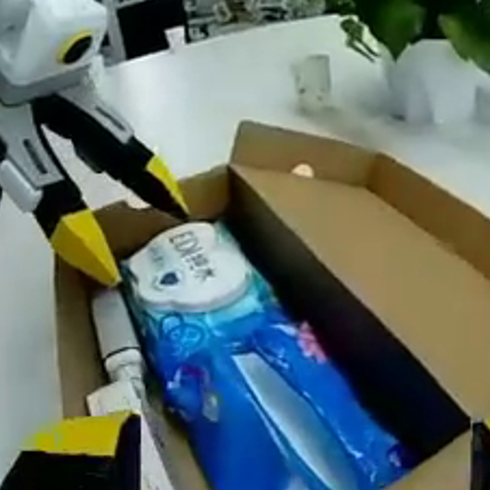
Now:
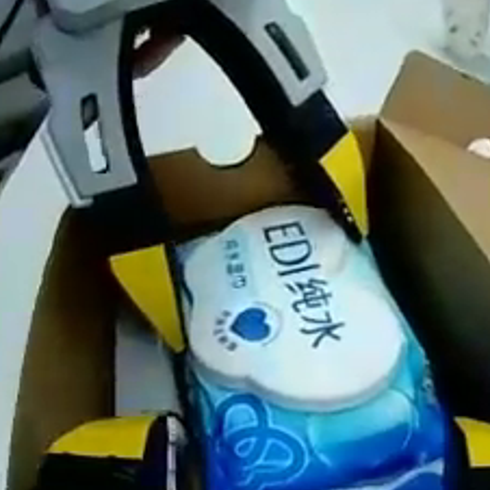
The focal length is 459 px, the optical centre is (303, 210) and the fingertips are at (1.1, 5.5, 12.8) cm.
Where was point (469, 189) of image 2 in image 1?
[290, 198]
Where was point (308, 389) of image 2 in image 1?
[202, 298]
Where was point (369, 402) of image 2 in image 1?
[235, 301]
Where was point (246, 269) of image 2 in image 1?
[163, 258]
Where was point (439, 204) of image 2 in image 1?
[268, 211]
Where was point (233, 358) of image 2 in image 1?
[162, 295]
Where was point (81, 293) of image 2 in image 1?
[72, 287]
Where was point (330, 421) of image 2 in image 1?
[216, 314]
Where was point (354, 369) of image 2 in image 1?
[223, 285]
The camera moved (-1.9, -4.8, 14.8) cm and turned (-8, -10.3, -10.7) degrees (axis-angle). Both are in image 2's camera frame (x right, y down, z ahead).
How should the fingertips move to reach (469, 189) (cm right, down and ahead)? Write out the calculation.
Same point in image 1: (290, 198)
Lens distortion: too large to triangulate
Depth by eye ≈ 19.0 cm
Right of the camera ≈ 7.2 cm
Down from the camera ≈ -0.9 cm
Offset = (right, down, depth) - fingertips = (7.2, -0.9, 19.0) - (1.1, 5.5, 12.8) = (6.1, -6.4, 6.2) cm
If I closed now, would that point be between the fingertips? no
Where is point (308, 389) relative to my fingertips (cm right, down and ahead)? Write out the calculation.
Same point in image 1: (202, 298)
Lens distortion: small
Corrected for the turn = (202, 298) rotated by (8, 10.3, 10.7) degrees = (279, 220)
Parallax in y = 220 - 389 = -169 px
Pixels from centre = 220 - 210 = 10 px
Depth = (focal length * move down - pixels from centre * move ahead) / parallax = (459 * (-4.8) - 10 * 14.8) / (-169) = (-2203.2 - 148) / (-169) = -2351.2 / (-169) = 13.9 cm
Right of the camera ≈ 0.2 cm
Down from the camera ≈ 5.7 cm
Offset = (right, down, depth) - fingertips = (0.2, 5.7, 13.9) - (1.1, 5.5, 12.8) = (-0.9, 0.2, 1.1) cm
If I closed now, would that point be between the fingertips? maybe
